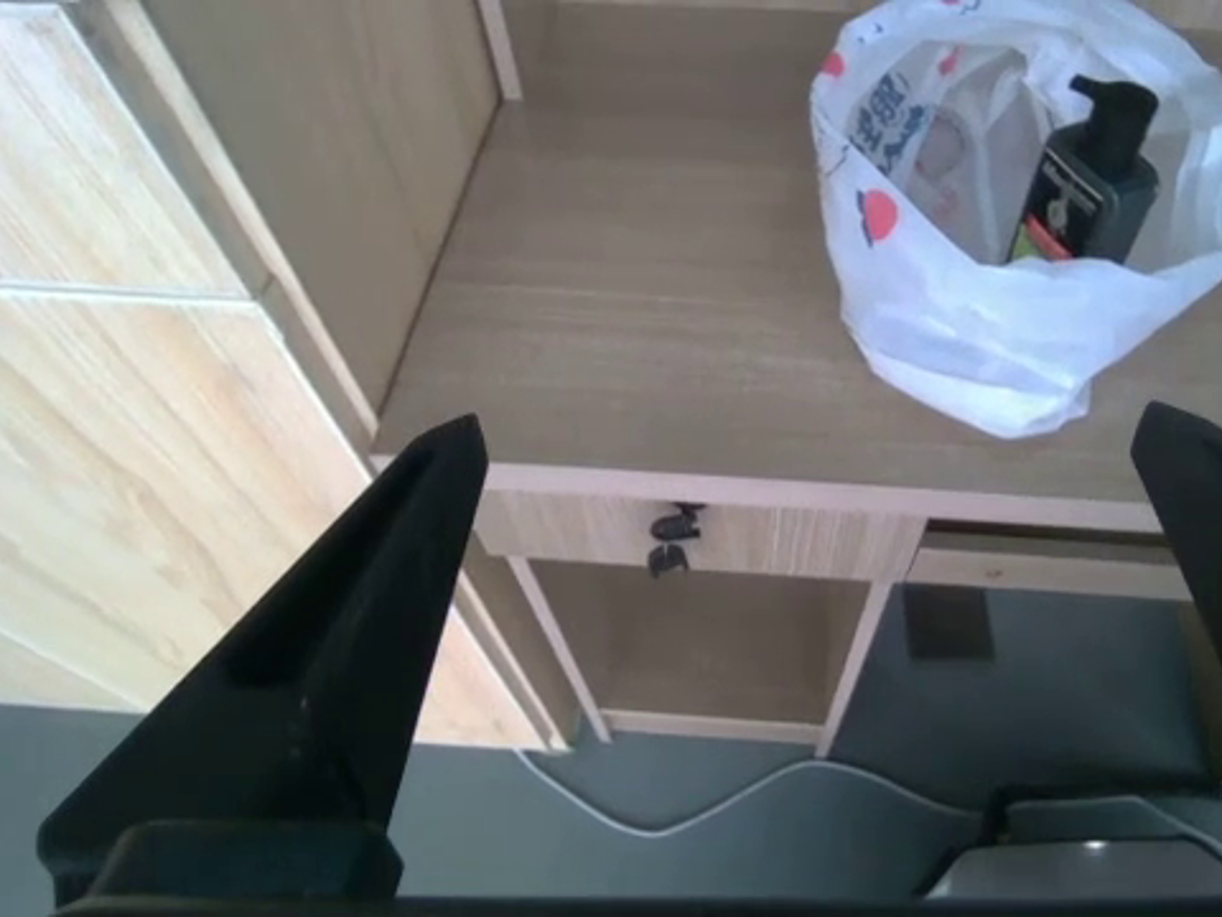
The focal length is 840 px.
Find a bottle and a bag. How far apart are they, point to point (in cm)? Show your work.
Bottle: pixel (1093, 192), depth ≈ 44.7 cm
Bag: pixel (991, 334), depth ≈ 42.8 cm
Gap in the image plane ≈ 10.1 cm
Depth gap = 44.7 − 42.8 = 1.9 cm
Total distance = √(gap in the image plane² + depth gap²) = √(10.1² + 1.9²) = 10.3 cm
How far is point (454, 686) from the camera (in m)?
0.82
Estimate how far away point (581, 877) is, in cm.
99.1
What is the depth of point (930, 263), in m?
0.42
